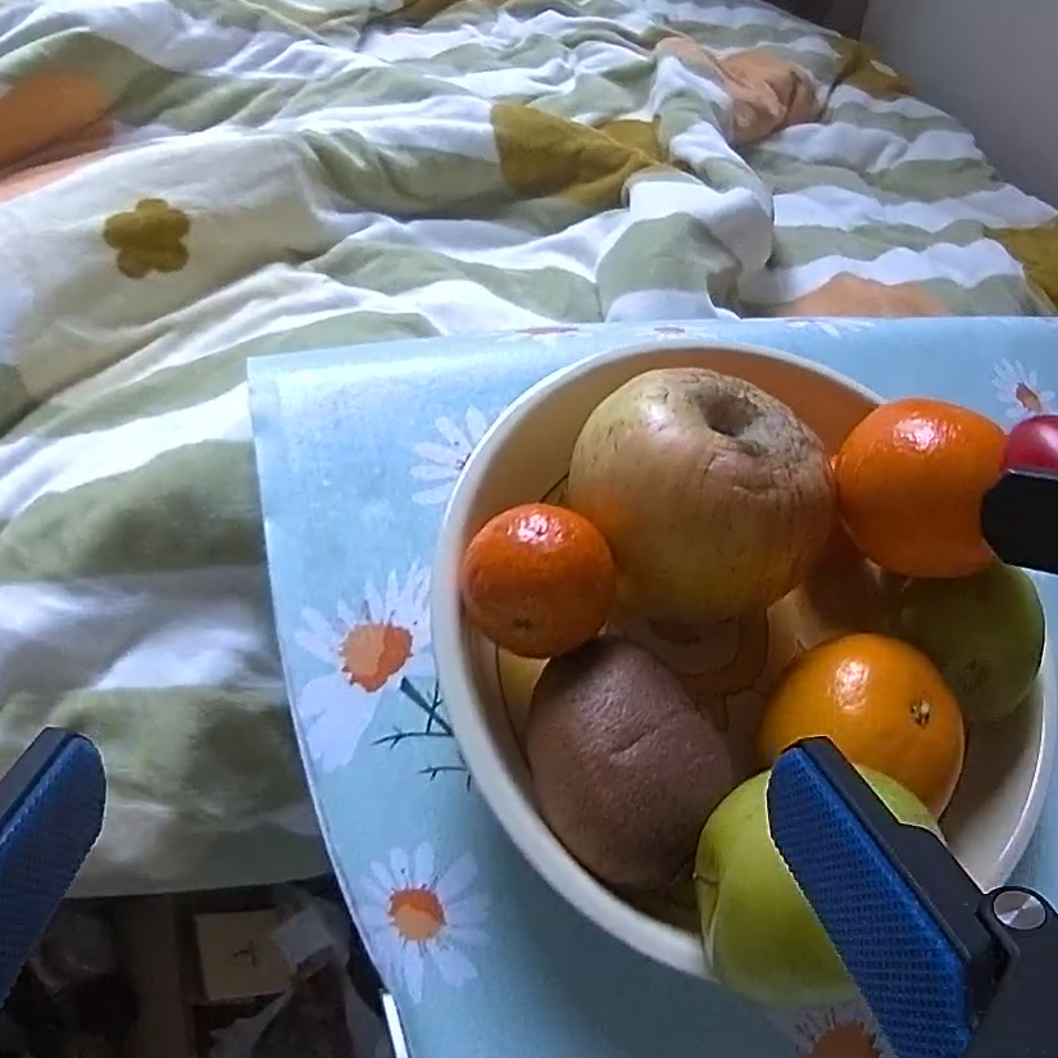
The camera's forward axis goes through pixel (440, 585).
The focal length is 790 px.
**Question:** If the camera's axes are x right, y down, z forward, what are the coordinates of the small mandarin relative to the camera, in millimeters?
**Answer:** [22, 15, 180]

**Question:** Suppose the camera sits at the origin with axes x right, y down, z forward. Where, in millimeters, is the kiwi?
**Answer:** [40, 53, 164]

